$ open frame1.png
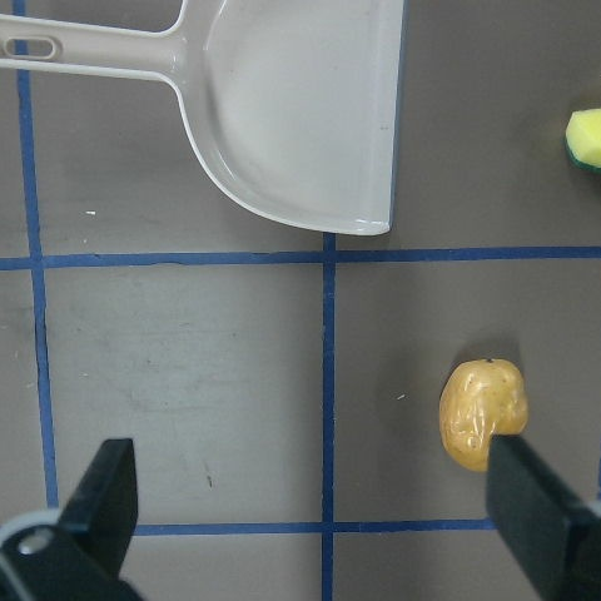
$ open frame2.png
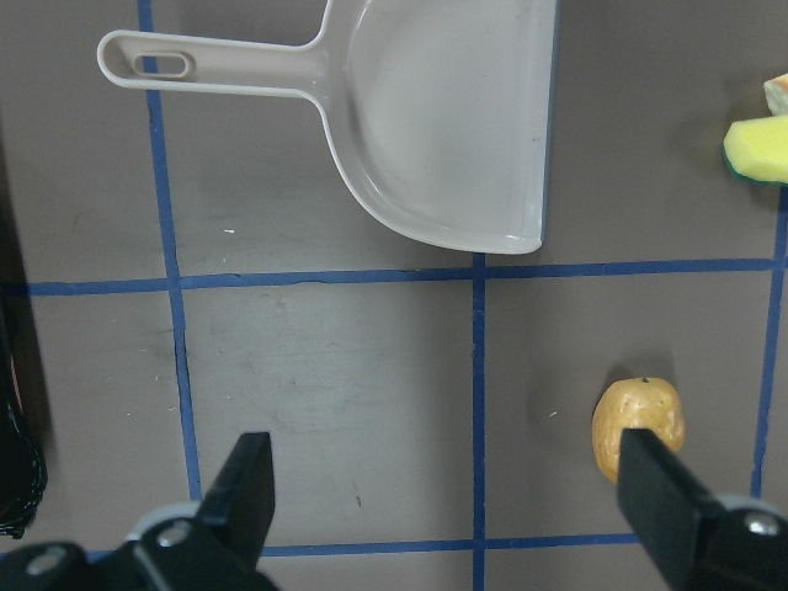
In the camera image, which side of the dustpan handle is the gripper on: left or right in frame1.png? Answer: right
